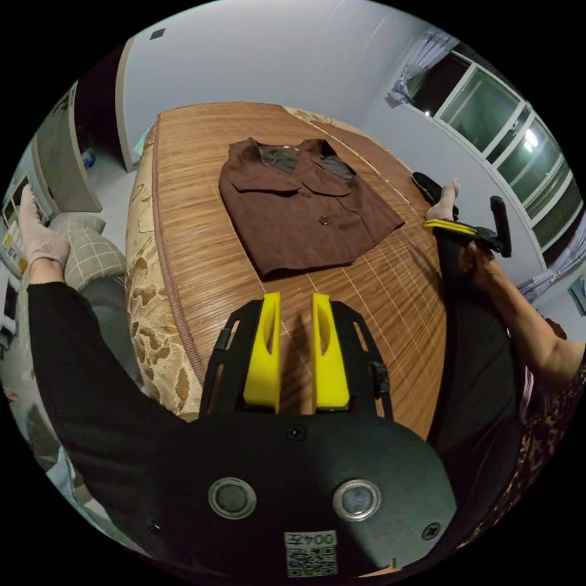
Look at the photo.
measured depth of the point at (383, 222): 39.3 centimeters.
the point at (274, 206)/the point at (247, 267) closer to camera: The point at (247, 267).
the point at (383, 268) z-depth: 32.9 centimeters.
deeper of the point at (400, 171) and the point at (158, 214): The point at (400, 171).
